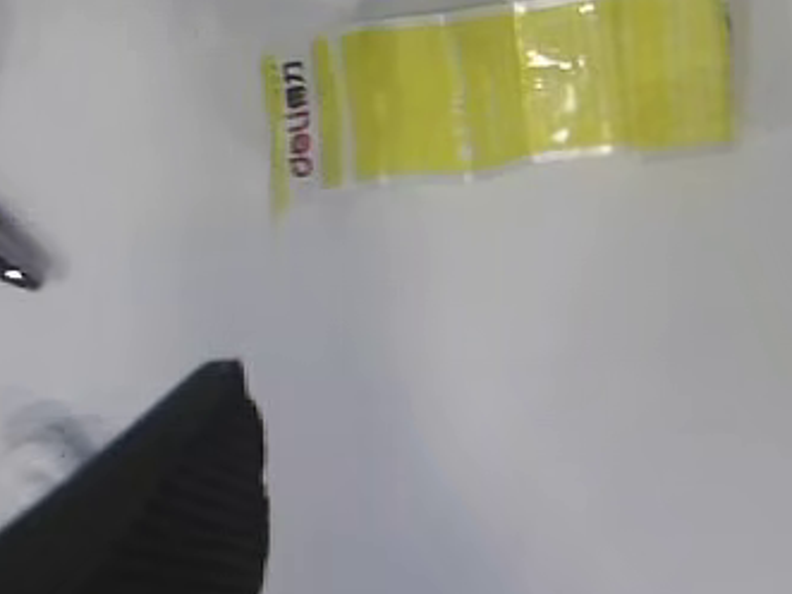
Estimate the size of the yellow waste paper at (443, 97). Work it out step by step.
True span ≈ 9.9 cm
Endpoints: (271, 123), (731, 56)
Span in the image = √((731 − 271)² + (123 − 56)²) = 465 px
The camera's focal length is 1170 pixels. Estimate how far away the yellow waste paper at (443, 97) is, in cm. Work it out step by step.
Distance = focal length × true span / span in the image = 1170 × 9.9 / 465 = 24.9 cm
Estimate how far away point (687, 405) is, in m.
0.286
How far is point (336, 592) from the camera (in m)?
0.280
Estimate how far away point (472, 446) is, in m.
0.280
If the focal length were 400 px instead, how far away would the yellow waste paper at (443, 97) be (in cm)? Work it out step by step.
Distance = focal length × true span / span in the image = 400 × 9.9 / 465 = 8.5 cm
